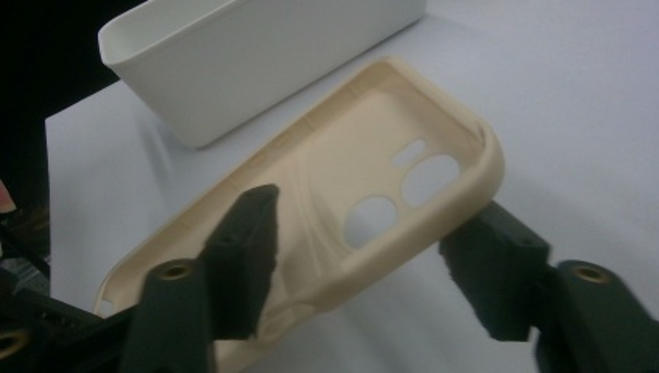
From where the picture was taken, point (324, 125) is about 173 mm away.
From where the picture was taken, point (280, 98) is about 296 mm away.
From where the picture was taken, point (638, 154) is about 187 mm away.
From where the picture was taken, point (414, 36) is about 313 mm away.
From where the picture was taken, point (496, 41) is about 278 mm away.
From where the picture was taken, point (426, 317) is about 166 mm away.
